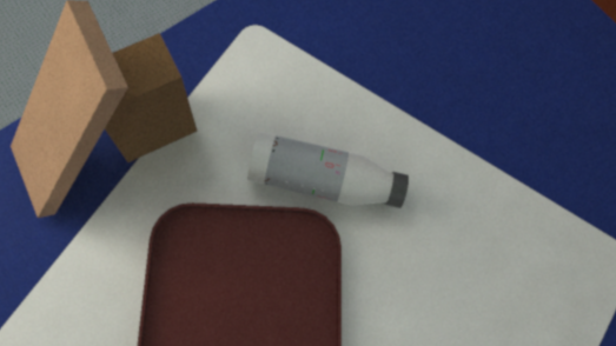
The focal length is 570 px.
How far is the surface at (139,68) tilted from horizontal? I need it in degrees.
approx. 0 deg
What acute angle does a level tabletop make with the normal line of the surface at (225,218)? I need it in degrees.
approx. 90 deg
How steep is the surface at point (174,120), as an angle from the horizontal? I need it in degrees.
approx. 90 deg
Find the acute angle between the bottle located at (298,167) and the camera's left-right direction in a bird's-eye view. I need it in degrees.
approx. 13 deg
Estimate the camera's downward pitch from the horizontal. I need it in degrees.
approx. 72 deg
